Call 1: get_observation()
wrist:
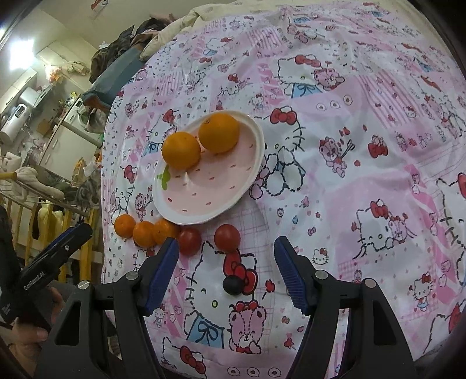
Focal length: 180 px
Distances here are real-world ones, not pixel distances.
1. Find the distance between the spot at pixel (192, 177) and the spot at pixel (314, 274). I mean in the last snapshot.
24.9 centimetres
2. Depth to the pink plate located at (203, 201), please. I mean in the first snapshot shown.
25.7 centimetres
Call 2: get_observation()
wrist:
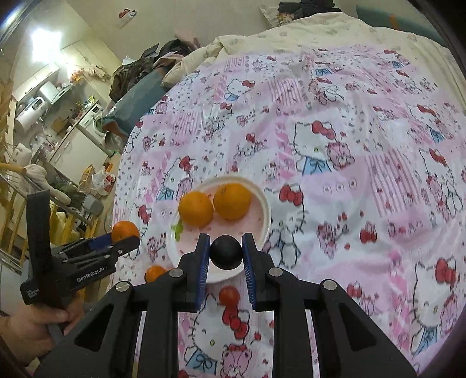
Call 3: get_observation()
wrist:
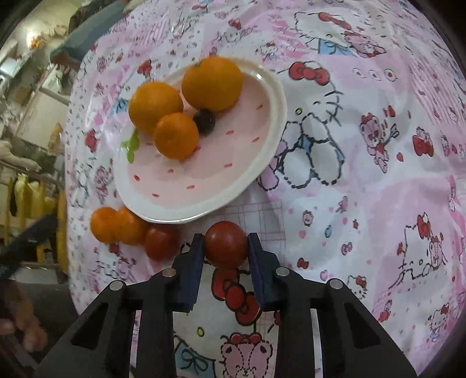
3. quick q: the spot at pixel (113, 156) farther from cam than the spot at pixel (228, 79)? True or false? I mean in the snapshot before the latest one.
true
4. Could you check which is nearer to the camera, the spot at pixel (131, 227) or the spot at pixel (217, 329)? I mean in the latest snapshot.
the spot at pixel (217, 329)
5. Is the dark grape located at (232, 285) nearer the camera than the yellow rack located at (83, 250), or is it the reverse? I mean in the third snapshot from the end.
the dark grape
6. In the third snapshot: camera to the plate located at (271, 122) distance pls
13.2 centimetres
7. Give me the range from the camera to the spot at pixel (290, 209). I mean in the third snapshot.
12.1 centimetres
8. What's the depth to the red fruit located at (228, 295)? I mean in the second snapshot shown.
22.1 centimetres
